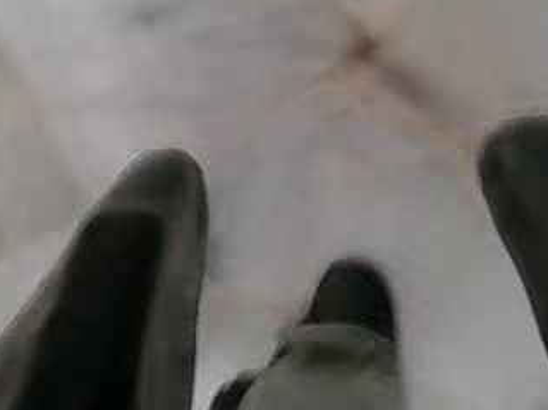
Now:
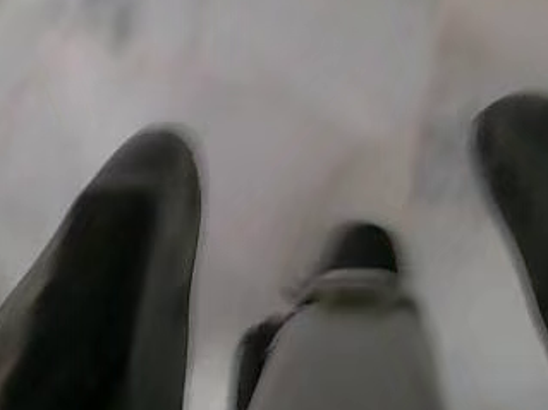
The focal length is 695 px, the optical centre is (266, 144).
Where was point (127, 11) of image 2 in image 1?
[223, 245]
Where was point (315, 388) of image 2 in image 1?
on the gripper
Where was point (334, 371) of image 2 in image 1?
on the gripper
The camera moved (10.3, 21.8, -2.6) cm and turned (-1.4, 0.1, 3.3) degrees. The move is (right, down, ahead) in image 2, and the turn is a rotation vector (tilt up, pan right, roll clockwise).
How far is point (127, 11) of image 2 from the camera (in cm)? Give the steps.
In image 1: (223, 245)
Lens distortion: small
Corrected for the turn = (223, 245) rotated by (1.4, -0.1, -3.3) degrees = (227, 230)
Shift in y = 230 - 11 = 219 px
Pixels from centre = 230 - 144 = 86 px
Depth = (focal length · move down - pixels from centre · move ahead) / shift = (695 · 21.8 - 86 · (-2.6)) / 219 = (15151 - (-223.6)) / 219 = 15374.6 / 219 = 70.2 cm
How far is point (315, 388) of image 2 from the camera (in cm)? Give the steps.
In image 1: it moves with the camera, so can't triangulate
Depth ≈ 8.9 cm
